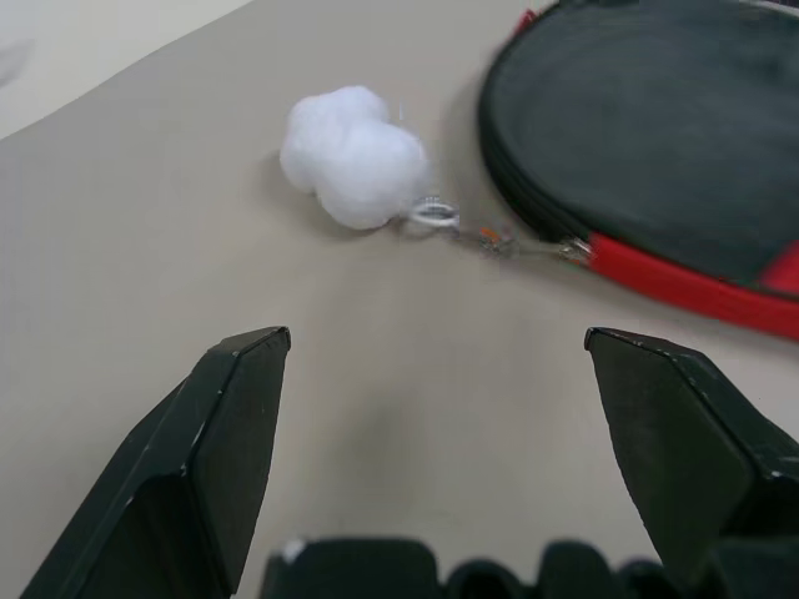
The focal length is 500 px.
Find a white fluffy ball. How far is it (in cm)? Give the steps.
Position in the image: (352, 157)
Edge pixels: (300, 102), (403, 213)
Size in the image = √((403 − 300)² + (213 − 102)²) = 151 px
Physical size ≈ 5.7 cm
Depth = focal length × physical size / size in the image = 500 × 5.7 / 151 = 18.9 cm
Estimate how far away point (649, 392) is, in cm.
7.9
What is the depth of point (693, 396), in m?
0.07
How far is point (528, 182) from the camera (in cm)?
17.9
